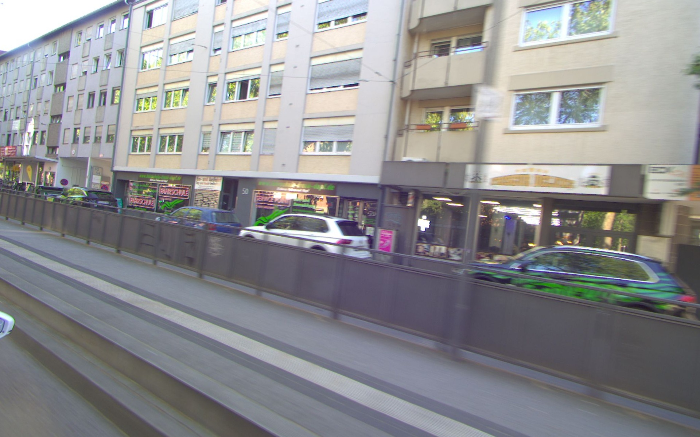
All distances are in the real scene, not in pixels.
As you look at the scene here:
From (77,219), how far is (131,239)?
8.48 ft

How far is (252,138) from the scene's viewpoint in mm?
19234

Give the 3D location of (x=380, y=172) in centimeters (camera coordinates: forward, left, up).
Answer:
(1446, -115, 217)

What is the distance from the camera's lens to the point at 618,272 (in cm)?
669

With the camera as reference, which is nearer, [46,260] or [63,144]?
[46,260]

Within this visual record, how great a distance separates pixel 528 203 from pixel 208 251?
10.6m

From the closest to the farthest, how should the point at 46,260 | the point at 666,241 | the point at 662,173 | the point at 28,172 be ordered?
the point at 46,260 → the point at 662,173 → the point at 666,241 → the point at 28,172

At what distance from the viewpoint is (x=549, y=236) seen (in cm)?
1133

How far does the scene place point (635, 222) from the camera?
33.7 feet

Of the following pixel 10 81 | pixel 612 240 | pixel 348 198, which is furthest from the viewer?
pixel 10 81

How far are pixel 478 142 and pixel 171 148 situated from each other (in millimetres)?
25267

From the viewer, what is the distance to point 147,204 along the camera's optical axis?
77.9ft

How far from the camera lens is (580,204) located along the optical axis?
11005 mm

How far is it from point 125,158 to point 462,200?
23429 millimetres

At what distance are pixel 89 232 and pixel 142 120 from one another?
19.5 m

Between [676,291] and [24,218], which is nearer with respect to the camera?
[676,291]

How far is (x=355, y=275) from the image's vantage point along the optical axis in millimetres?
4635

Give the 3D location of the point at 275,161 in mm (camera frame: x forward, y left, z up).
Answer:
(17646, 3710, 3151)

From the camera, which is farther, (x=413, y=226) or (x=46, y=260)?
(x=413, y=226)

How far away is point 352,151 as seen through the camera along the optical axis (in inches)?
604

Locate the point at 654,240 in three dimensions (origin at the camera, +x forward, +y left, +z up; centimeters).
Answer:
(989, -834, -32)

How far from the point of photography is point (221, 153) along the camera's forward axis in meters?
20.1

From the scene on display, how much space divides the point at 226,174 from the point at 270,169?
10.4 ft
